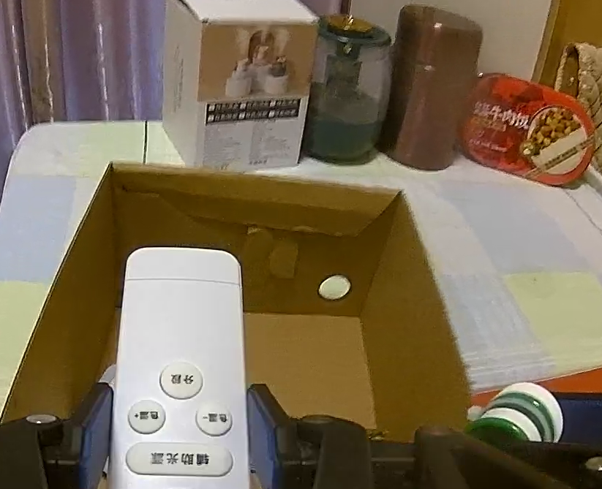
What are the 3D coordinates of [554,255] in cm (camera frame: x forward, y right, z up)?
(59.7, 30.2, -1.0)

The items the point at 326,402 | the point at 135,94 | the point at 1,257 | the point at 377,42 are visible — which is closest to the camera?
the point at 326,402

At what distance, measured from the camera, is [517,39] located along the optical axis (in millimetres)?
826

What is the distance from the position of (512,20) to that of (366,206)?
0.65m

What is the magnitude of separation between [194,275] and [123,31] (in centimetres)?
134.9

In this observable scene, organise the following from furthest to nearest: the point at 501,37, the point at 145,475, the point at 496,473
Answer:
the point at 501,37 → the point at 145,475 → the point at 496,473

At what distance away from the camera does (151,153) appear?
24.23 inches

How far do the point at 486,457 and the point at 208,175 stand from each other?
31.1cm

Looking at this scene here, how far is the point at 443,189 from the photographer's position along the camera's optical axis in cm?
66.5

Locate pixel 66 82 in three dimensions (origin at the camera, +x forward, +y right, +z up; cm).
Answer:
(134.0, -62.0, 44.9)

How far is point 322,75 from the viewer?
0.60 metres

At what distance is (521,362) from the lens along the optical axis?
1.498 ft

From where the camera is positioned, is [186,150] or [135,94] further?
[135,94]

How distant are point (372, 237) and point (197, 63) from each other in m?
0.25

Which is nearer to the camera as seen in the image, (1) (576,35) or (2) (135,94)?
(1) (576,35)

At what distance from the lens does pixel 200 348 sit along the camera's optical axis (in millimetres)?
154

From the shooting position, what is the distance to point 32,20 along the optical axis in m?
1.19

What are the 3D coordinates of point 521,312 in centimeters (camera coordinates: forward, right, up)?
(51.0, 22.2, -6.4)

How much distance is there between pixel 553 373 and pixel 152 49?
4.222ft

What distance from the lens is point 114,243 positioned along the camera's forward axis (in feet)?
1.28

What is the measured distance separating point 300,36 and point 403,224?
0.27m

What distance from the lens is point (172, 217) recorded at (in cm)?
38.8

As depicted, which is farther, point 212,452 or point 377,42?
point 377,42
